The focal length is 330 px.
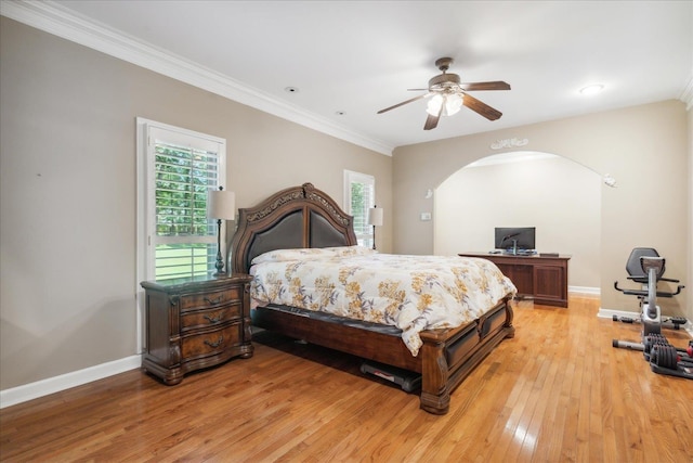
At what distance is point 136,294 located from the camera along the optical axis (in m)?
2.91

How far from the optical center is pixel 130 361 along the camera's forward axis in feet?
9.39

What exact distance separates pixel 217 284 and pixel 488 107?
10.1ft

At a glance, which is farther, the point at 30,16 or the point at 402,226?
the point at 402,226

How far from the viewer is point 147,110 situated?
3.00 meters

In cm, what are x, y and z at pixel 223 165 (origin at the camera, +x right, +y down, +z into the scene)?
(-135, -72, 359)

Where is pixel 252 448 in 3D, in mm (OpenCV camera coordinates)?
(-522, 1207, 1825)

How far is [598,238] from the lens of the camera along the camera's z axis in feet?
20.7

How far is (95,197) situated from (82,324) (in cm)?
102

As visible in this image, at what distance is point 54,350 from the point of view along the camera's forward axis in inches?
97.3

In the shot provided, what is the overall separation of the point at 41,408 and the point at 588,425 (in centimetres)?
359

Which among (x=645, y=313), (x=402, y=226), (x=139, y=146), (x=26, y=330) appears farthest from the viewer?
(x=402, y=226)

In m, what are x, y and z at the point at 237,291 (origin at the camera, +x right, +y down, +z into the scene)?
(-1.02, 0.56, 3.06)

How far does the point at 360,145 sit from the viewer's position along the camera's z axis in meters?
5.78

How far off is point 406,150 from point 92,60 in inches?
196

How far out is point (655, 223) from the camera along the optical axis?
4281 mm

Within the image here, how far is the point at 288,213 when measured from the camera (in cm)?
418

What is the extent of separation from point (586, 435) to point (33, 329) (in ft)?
12.3

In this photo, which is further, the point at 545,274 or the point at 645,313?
the point at 545,274

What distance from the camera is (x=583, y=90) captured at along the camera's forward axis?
3.89 m

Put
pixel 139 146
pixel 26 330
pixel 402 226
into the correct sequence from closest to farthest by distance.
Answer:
pixel 26 330, pixel 139 146, pixel 402 226

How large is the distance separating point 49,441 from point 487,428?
2576mm

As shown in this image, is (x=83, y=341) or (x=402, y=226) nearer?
(x=83, y=341)
